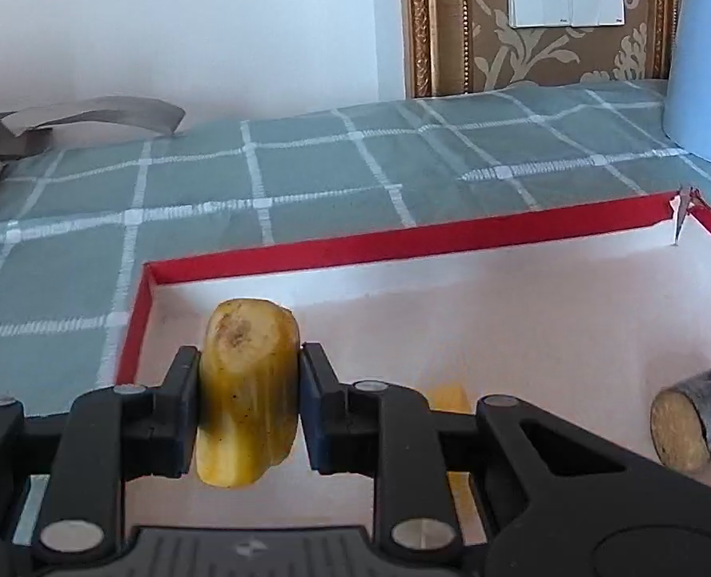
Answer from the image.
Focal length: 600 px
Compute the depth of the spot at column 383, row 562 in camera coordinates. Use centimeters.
6.1 centimeters
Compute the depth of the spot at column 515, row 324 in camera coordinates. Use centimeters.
28.8 centimeters
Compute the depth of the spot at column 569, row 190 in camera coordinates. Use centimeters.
40.8 centimeters
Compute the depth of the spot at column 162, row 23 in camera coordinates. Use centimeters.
61.0 centimeters
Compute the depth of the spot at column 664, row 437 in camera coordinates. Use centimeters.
21.3 centimeters
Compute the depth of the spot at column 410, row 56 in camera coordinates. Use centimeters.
61.1 centimeters
